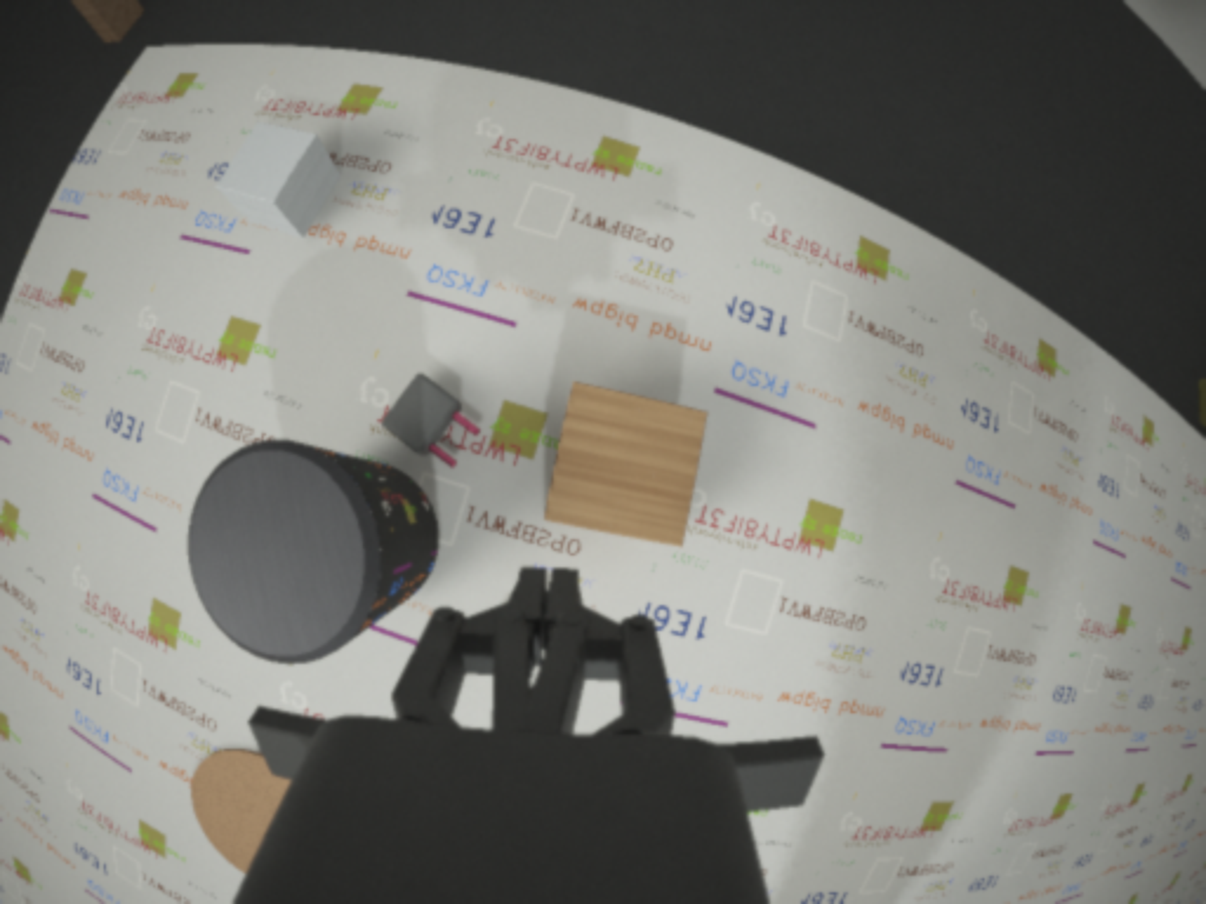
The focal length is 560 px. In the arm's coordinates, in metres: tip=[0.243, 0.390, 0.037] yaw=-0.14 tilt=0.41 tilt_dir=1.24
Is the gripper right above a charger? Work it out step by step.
Charger: at (425, 417)
Going straight down, the gripper lands at: (546, 550)
Gap right in the picture ≈ -0.059 m
Gap up in the picture ≈ 0.060 m
Picture right, in the arm's axes = (cos(yaw), sin(yaw)) = (cos(-0.14), sin(-0.14)) = (0.990, -0.140)
Picture up, in the arm's axes = (-sin(yaw), cos(yaw)) = (0.140, 0.990)
Move = gap right × picture right + gap up × picture up = -0.059 × (0.990, -0.140) + 0.060 × (0.140, 0.990) = (-0.050, 0.068) m
Goal = tip + move = (0.243, 0.390) + (-0.050, 0.068) = (0.193, 0.458) m
Length of the move = √((-0.050)² + 0.068²) = 0.084 m
Lined up (within 0.02 m)? 0.084 ≥ 0.02, so no
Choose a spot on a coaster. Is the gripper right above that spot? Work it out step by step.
Coaster: at (236, 801)
Going straight down, the gripper lands at: (546, 550)
Gap right in the picture ≈ -0.183 m
Gap up in the picture ≈ -0.164 m
Picture right, in the arm's axes = (cos(yaw), sin(yaw)) = (cos(-0.14), sin(-0.14)) = (0.990, -0.140)
Picture up, in the arm's axes = (-sin(yaw), cos(yaw)) = (0.140, 0.990)
Move = gap right × picture right + gap up × picture up = -0.183 × (0.990, -0.140) + (-0.164) × (0.140, 0.990) = (-0.204, -0.137) m
Goal = tip + move = (0.243, 0.390) + (-0.204, -0.137) = (0.039, 0.253) m
Length of the move = √((-0.204)² + (-0.137)²) = 0.246 m
Lined up (within 0.02 m)? 0.246 ≥ 0.02, so no
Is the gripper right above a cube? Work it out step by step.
Cube: at (625, 464)
Going straight down, the gripper lands at: (546, 550)
Gap right in the picture ≈ 0.030 m
Gap up in the picture ≈ 0.040 m
Picture right, in the arm's axes = (cos(yaw), sin(yaw)) = (cos(-0.14), sin(-0.14)) = (0.990, -0.140)
Picture up, in the arm's axes = (-sin(yaw), cos(yaw)) = (0.140, 0.990)
Move = gap right × picture right + gap up × picture up = 0.030 × (0.990, -0.140) + 0.040 × (0.140, 0.990) = (0.035, 0.035) m
Goal = tip + move = (0.243, 0.390) + (0.035, 0.035) = (0.278, 0.425) m
Length of the move = √(0.035² + 0.035²) = 0.049 m
Lined up (within 0.02 m)? 0.049 ≥ 0.02, so no
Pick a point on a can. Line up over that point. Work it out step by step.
Can: at (307, 547)
Going straight down, the gripper lands at: (546, 550)
Gap right in the picture ≈ -0.076 m
Gap up in the picture ≈ 0.007 m
Picture right, in the arm's axes = (cos(yaw), sin(yaw)) = (cos(-0.14), sin(-0.14)) = (0.990, -0.140)
Picture up, in the arm's axes = (-sin(yaw), cos(yaw)) = (0.140, 0.990)
Move = gap right × picture right + gap up × picture up = -0.076 × (0.990, -0.140) + 0.007 × (0.140, 0.990) = (-0.074, 0.018) m
Goal = tip + move = (0.243, 0.390) + (-0.074, 0.018) = (0.169, 0.408) m
Length of the move = √((-0.074)² + 0.018²) = 0.076 m
Lined up before moving (within 0.02 m)? 0.076 ≥ 0.02, so no
